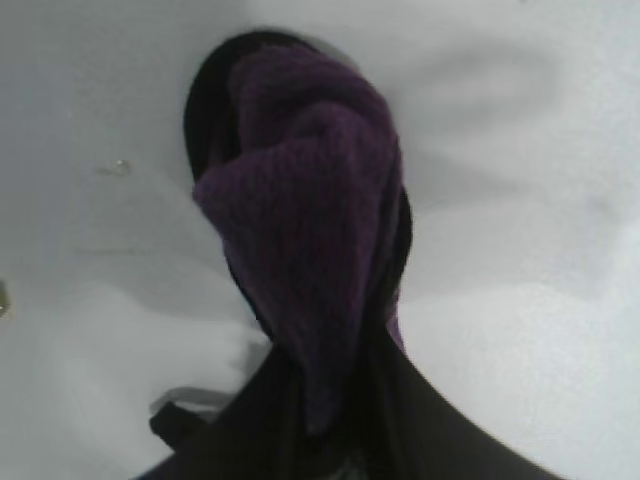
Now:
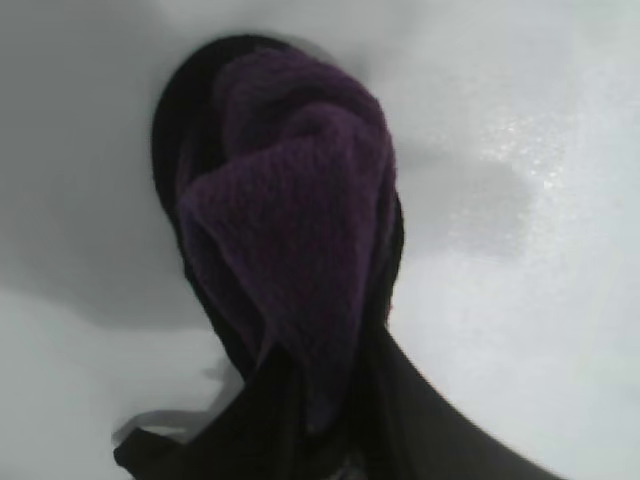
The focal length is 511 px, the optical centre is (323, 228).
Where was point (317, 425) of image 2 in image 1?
on the gripper
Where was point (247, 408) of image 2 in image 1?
on the gripper
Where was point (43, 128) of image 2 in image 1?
out of view
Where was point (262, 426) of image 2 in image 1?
on the gripper
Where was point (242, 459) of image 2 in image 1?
on the gripper
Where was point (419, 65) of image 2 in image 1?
out of view
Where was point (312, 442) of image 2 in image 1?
on the gripper
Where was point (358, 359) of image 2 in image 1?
on the gripper
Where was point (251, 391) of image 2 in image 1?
on the gripper
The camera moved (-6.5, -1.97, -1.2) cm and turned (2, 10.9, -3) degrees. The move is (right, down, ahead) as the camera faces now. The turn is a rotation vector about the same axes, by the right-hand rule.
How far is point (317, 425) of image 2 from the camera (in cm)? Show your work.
Match in image 1: it moves with the camera, so can't triangulate
Depth ~ 9.7 cm
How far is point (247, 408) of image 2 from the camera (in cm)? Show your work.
Match in image 1: it moves with the camera, so can't triangulate
Depth ~ 8.2 cm
